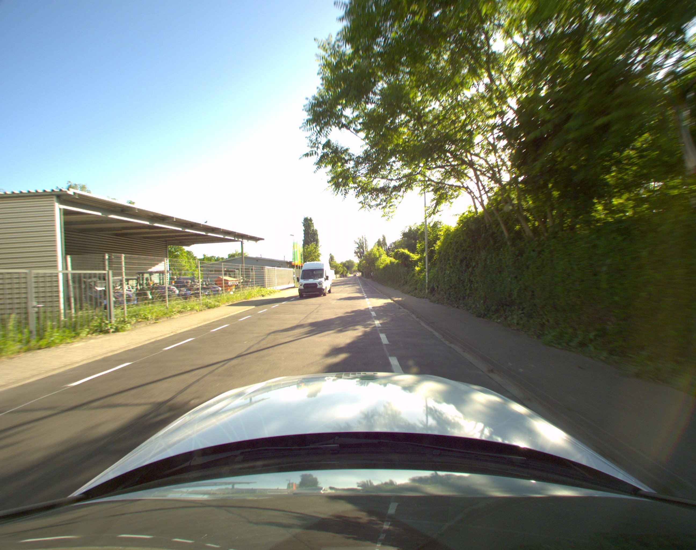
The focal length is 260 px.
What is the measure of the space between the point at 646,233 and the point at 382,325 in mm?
5704

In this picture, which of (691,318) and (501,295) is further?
(501,295)

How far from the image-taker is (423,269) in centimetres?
1794

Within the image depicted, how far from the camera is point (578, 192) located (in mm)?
4722

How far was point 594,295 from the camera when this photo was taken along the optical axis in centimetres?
423

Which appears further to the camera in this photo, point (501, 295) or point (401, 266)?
point (401, 266)

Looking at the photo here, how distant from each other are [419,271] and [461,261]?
9.75 meters

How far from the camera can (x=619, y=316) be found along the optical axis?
3850 mm

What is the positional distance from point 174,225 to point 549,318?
17.8 m

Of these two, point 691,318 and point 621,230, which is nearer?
point 691,318

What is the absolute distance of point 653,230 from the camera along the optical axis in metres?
3.70

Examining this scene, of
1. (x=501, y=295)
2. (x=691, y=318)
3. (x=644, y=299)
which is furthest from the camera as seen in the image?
(x=501, y=295)

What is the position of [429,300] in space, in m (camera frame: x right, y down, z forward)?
(3.94, 1.35, 13.35)

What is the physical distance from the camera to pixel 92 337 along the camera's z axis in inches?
322

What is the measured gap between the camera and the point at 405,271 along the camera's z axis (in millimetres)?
22448

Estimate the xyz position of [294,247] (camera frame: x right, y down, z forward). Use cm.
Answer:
(-928, -407, 4142)

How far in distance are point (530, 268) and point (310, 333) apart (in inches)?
217

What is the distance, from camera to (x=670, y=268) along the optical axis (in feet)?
10.5

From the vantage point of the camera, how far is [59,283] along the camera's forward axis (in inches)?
361

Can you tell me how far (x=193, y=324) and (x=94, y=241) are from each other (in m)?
14.3

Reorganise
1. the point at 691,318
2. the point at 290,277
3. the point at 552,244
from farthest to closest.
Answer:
the point at 290,277 → the point at 552,244 → the point at 691,318

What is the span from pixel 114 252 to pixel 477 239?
78.6 ft

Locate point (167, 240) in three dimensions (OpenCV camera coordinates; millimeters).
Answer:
(-15494, -2735, 21762)
